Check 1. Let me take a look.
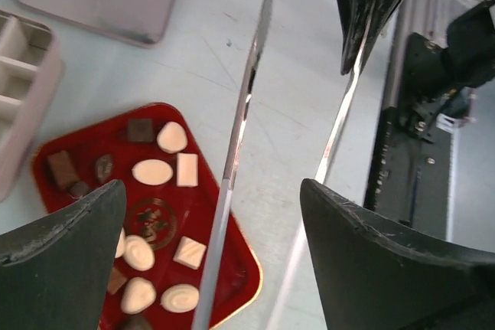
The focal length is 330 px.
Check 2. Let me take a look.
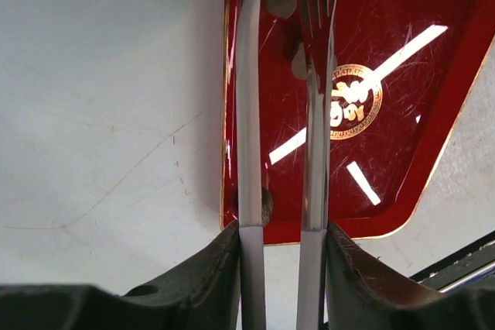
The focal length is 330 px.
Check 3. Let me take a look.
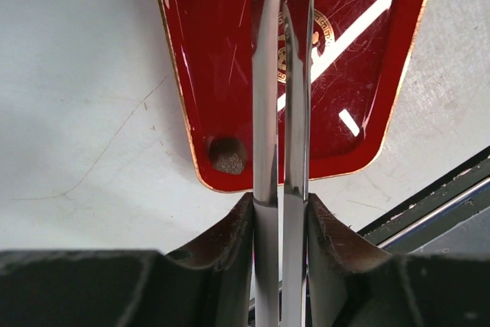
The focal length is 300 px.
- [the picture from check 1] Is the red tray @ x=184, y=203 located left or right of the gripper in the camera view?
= left
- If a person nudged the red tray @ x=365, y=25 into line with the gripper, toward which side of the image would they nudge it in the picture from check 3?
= left
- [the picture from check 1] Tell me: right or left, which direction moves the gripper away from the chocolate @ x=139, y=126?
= right
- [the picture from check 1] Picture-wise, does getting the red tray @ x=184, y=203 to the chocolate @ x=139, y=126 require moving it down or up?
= up
